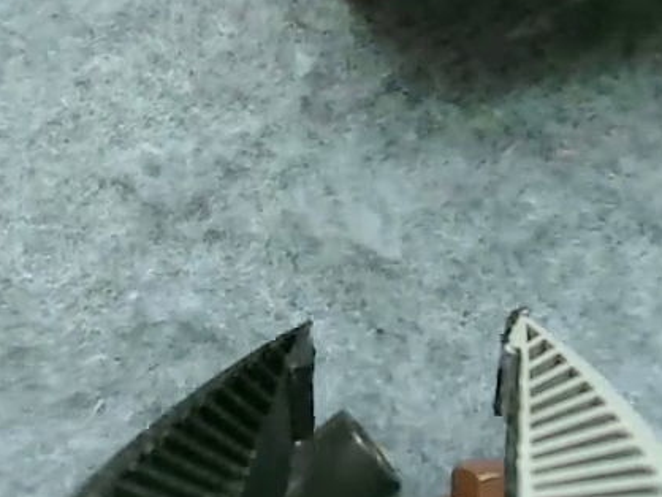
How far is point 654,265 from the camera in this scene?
0.139 m

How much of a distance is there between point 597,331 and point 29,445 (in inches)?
4.43

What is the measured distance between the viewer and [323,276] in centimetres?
14.3

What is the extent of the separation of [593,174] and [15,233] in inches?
4.68

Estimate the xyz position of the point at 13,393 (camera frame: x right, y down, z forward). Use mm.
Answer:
(-63, 29, 144)

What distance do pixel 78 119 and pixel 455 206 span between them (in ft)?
0.268

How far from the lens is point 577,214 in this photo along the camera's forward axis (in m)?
0.142

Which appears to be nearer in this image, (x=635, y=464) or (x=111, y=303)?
(x=635, y=464)

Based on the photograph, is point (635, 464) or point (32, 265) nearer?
point (635, 464)

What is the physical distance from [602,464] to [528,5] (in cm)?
10.0

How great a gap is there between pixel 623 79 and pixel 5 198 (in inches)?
5.14

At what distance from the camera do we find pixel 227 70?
153mm

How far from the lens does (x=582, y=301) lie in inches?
5.46

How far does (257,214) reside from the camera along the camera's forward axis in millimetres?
147

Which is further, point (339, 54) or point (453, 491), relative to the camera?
point (339, 54)

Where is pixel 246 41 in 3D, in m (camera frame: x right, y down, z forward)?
(-0.018, -0.044, 0.154)

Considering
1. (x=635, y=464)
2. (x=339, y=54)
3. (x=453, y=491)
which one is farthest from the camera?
(x=339, y=54)

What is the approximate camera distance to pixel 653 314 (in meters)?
0.137

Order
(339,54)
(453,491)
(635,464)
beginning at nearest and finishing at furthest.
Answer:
1. (635,464)
2. (453,491)
3. (339,54)

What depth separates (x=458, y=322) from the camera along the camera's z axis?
0.140m

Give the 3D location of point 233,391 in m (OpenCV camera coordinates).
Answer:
(-0.015, 0.022, 0.112)

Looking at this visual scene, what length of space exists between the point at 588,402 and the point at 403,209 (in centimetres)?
5.7

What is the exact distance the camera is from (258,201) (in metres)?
0.147
